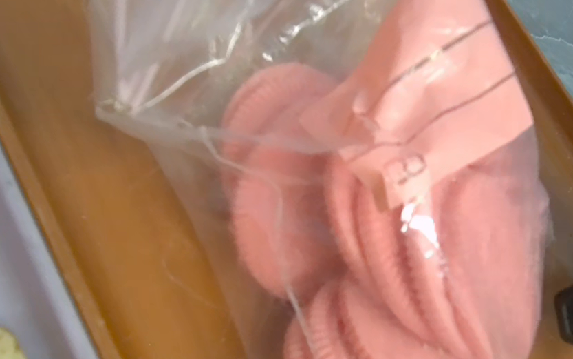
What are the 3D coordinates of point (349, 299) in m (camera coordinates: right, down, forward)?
(0.012, 0.022, 0.087)

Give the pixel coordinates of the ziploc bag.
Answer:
[276,26]

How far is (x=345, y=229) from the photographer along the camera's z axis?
0.086 metres

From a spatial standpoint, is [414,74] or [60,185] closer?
[414,74]

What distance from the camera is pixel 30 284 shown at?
0.100 metres

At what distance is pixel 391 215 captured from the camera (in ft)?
0.272

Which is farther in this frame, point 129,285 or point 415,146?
point 129,285

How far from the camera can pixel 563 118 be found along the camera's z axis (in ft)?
0.701

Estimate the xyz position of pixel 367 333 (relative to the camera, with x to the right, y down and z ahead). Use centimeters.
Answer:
(1.5, 2.7, 8.4)

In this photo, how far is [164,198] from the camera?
0.122 m

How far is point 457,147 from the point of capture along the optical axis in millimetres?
85

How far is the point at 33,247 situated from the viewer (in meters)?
0.102

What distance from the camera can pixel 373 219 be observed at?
0.083 m

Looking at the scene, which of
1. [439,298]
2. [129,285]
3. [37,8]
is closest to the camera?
[439,298]

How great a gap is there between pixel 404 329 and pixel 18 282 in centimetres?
7.6

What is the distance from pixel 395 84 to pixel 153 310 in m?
0.069

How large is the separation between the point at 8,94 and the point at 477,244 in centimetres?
10.9
